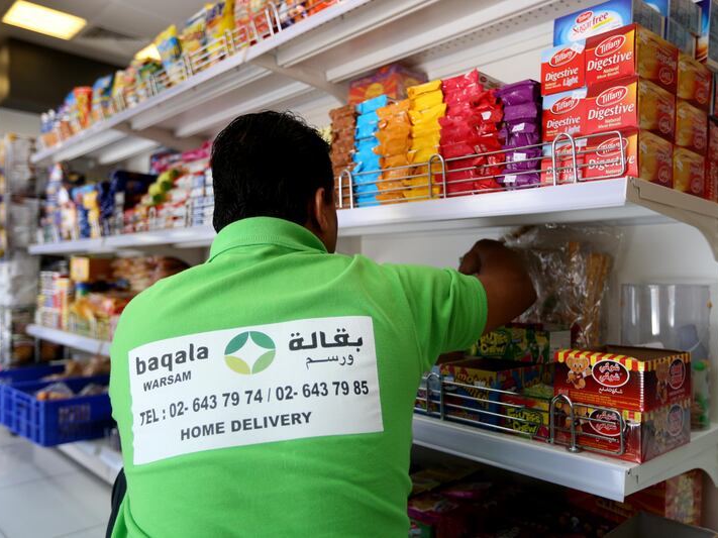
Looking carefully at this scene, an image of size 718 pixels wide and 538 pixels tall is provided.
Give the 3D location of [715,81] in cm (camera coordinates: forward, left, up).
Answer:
(131, -80, 42)

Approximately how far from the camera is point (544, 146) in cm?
122

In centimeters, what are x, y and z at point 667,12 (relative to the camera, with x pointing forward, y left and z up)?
(119, -63, 52)

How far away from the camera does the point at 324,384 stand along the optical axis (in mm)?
891

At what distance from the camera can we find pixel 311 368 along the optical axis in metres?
0.89

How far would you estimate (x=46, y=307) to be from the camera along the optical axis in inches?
152

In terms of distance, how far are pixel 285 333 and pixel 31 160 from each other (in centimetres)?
399

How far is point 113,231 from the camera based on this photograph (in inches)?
124

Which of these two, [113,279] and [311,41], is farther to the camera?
[113,279]

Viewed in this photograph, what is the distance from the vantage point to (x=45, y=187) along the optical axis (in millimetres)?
4287

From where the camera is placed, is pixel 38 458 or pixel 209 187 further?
pixel 38 458

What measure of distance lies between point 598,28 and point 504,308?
593 millimetres

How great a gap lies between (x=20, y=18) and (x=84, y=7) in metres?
0.65

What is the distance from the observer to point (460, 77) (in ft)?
4.58

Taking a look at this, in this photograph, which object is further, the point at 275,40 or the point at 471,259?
the point at 275,40

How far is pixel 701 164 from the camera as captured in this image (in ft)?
4.20

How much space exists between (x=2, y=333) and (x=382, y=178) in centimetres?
374

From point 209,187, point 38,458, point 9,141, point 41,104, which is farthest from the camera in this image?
point 41,104

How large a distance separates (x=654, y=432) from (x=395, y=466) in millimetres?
512

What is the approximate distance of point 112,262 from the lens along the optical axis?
3572 millimetres

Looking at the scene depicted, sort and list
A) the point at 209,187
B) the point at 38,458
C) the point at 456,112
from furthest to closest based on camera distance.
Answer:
the point at 38,458 → the point at 209,187 → the point at 456,112

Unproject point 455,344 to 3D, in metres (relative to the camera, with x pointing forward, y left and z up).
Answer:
(1.04, -0.17, -0.13)

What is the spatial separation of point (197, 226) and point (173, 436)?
1449 mm
